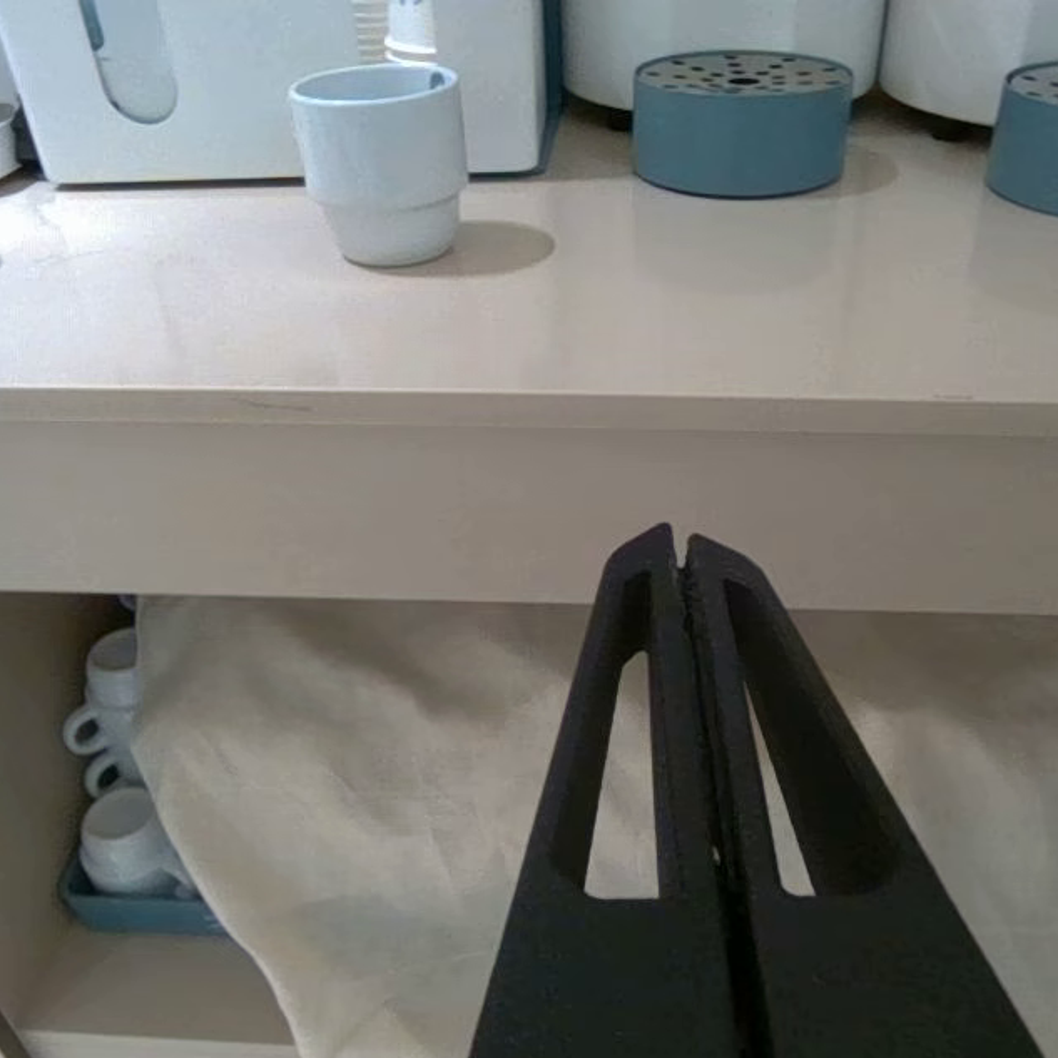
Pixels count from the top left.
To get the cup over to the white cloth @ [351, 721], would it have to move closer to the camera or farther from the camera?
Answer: farther
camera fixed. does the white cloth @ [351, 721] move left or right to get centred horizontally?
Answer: right
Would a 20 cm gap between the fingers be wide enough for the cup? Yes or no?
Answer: yes
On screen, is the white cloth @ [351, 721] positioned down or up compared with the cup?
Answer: down
